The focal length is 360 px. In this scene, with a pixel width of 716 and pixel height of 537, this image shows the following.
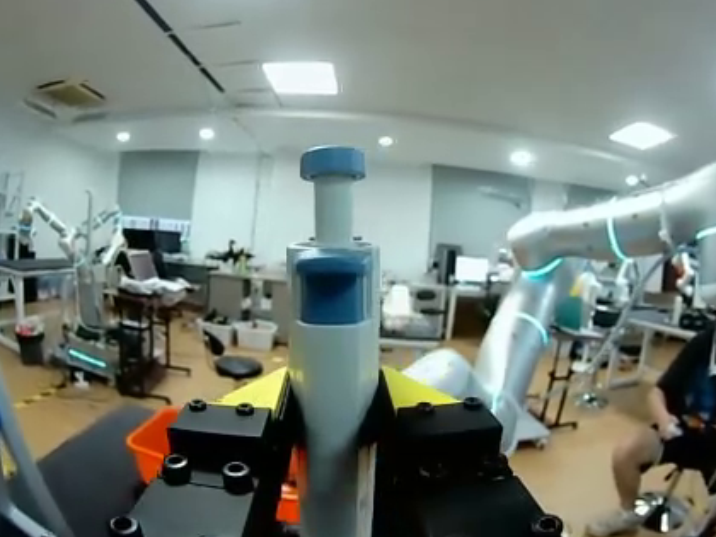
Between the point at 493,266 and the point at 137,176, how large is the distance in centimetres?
589.9

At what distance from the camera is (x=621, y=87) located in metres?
2.147

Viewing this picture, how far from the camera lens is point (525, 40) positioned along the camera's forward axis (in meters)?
1.921

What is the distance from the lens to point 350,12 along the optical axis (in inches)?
74.56

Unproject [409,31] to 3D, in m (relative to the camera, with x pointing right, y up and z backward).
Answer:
(0.384, 1.594, -2.066)

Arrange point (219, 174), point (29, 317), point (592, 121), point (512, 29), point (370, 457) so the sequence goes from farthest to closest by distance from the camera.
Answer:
point (219, 174) > point (592, 121) > point (29, 317) > point (512, 29) > point (370, 457)

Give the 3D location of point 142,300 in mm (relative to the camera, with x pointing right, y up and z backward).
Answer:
(-1311, -225, -1938)

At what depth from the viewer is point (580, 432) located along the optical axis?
205.6cm

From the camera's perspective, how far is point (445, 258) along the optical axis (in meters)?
5.168

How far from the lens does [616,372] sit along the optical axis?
126.71 inches

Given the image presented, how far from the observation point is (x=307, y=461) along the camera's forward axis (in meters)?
0.090

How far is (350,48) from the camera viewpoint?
2355mm

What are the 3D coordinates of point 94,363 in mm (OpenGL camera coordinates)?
(-1859, -738, -2036)

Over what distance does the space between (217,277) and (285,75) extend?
2.246 meters

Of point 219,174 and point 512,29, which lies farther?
point 219,174

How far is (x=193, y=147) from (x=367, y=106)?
114.77 inches

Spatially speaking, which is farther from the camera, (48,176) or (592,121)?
(48,176)

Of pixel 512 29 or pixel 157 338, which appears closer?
pixel 512 29

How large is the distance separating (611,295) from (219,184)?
232.35 inches

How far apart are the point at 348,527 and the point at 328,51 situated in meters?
2.906

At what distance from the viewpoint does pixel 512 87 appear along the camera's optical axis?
266.3 centimetres

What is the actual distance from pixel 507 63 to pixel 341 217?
293.6cm

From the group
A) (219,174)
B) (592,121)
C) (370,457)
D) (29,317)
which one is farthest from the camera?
(219,174)
